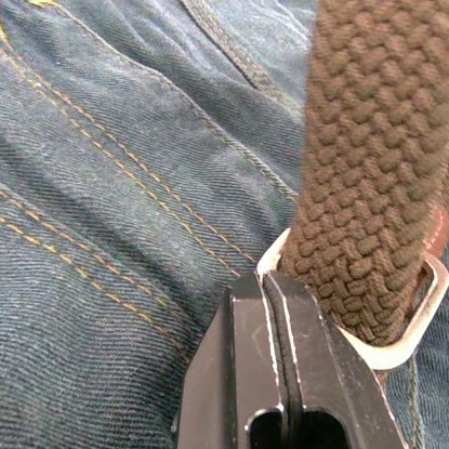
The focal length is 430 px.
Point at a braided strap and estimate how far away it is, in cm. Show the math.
Location: (374, 163)
Opposite edges: (303, 154), (445, 175)
Apparent size = √((445 - 303)² + (175 - 154)²) = 144 px
Actual size ≈ 2.7 cm
Depth = focal length × actual size / apparent size = 430 × 2.7 / 144 = 8.1 cm
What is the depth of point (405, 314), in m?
0.082
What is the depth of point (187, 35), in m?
0.163
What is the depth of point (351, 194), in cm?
8.1
